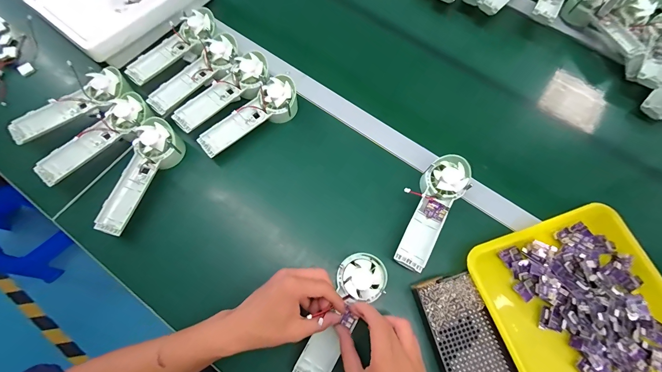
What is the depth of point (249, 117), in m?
0.46
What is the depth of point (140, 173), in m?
0.42
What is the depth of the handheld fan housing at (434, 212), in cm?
42.0
